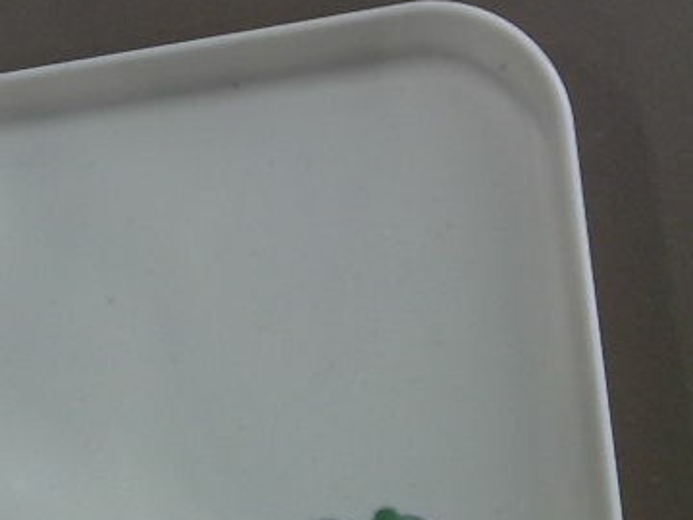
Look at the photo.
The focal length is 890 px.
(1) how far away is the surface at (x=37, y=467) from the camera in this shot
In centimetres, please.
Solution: 24.2cm
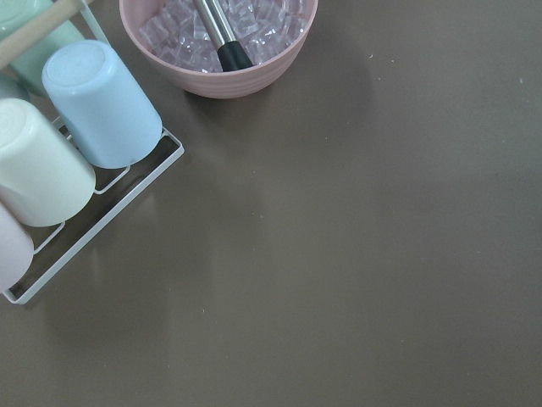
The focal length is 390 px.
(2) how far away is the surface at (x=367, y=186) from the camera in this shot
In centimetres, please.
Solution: 43.1cm
